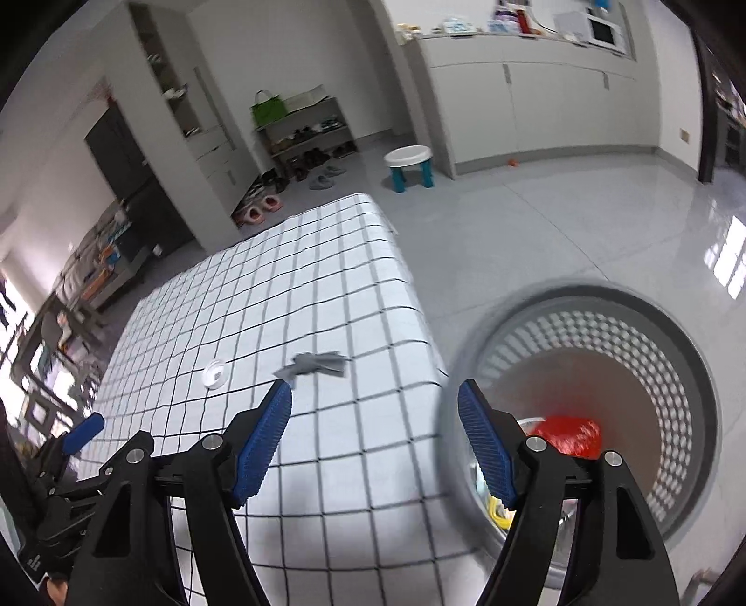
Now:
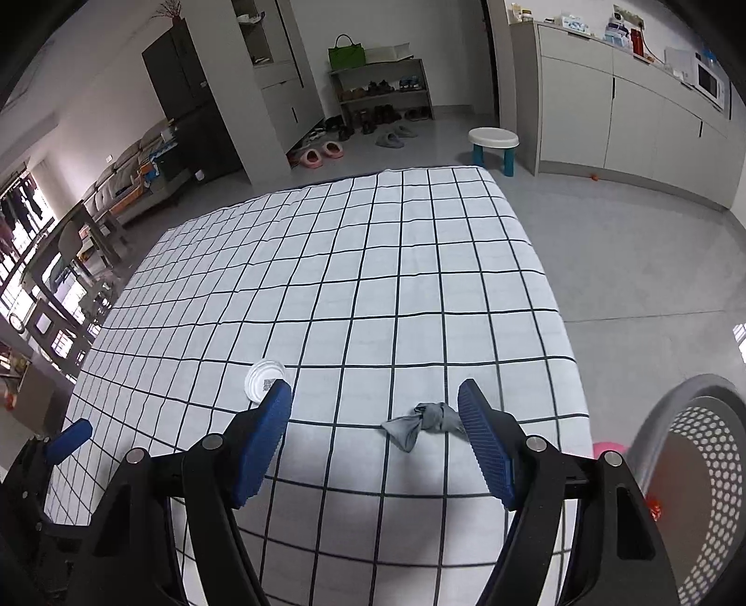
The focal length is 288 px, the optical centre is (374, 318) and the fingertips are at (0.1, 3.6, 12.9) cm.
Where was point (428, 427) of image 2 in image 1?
[302, 370]
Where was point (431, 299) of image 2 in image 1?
[309, 298]
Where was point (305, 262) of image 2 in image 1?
[236, 298]
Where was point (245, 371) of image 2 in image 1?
[202, 373]
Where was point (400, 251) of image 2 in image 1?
[293, 273]
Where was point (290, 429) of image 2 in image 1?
[230, 396]
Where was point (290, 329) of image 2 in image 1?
[228, 341]
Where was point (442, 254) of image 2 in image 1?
[320, 266]
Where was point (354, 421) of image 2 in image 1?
[264, 380]
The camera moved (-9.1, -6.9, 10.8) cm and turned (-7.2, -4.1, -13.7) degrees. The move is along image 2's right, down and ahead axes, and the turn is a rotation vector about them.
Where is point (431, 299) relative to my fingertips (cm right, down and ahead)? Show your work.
In image 1: (309, 298)
Lens distortion: small
With the camera's turn undone = (309, 298) rotated by (7.2, 4.1, 13.7) degrees = (340, 249)
Parallax in x = 340 - 431 = -91 px
Pixels from centre = 340 - 374 = -34 px
Depth = (focal length * move right - pixels from centre * move ahead) / parallax = (288 * (-9.1) - (-34) * 10.8) / (-91) = (-2620.8 - (-367.2)) / (-91) = -2253.6 / (-91) = 24.8 cm
Right of the camera = (x - centre x) * depth / focal length = (431 - 374) * 24.8 / 288 = 4.9 cm
Down from the camera = (y - centre y) * depth / focal length = (299 - 318) * 24.8 / 288 = -1.6 cm
From the fingertips = (right, down, depth) - fingertips = (4.9, -1.6, 24.8) - (0.1, 3.6, 12.9) = (4.8, -5.2, 11.9) cm
If I closed now, would that point be between the fingertips? no
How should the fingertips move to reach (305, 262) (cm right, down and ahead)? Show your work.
In image 1: (236, 298)
Lens distortion: too large to triangulate
Estimated depth: about 31.1 cm
Right of the camera: about -7.7 cm
Down from the camera: about -6.2 cm
From the fingertips = (right, down, depth) - fingertips = (-7.7, -6.2, 31.1) - (0.1, 3.6, 12.9) = (-7.8, -9.8, 18.2) cm
If I closed now, would that point be between the fingertips? no
